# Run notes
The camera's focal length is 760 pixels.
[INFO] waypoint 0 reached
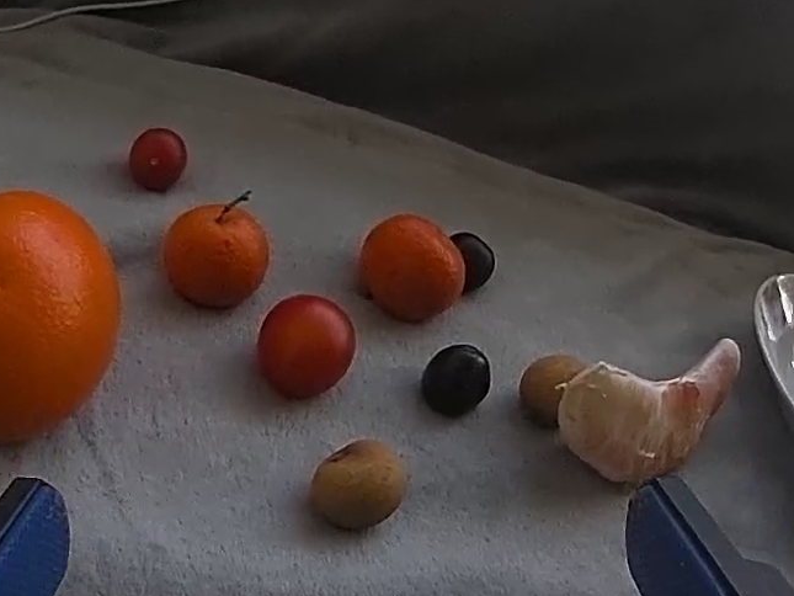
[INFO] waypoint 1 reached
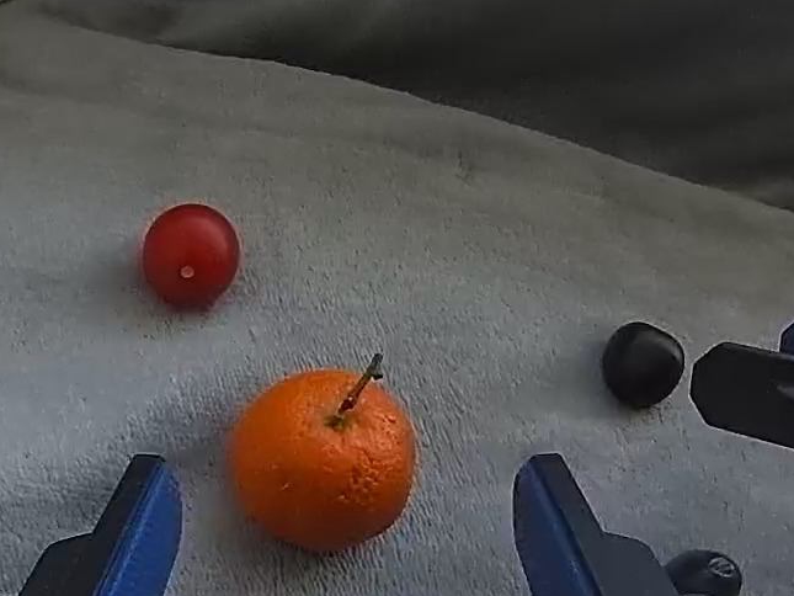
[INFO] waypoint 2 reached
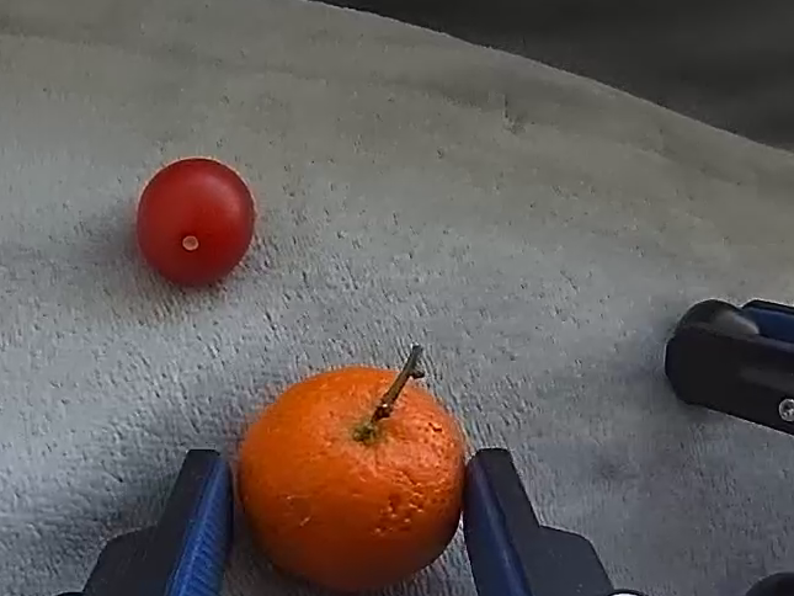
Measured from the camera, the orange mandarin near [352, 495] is 0.106 m away.
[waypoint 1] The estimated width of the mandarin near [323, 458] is 0.038 m.
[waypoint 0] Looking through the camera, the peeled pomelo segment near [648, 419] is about 0.245 m away.
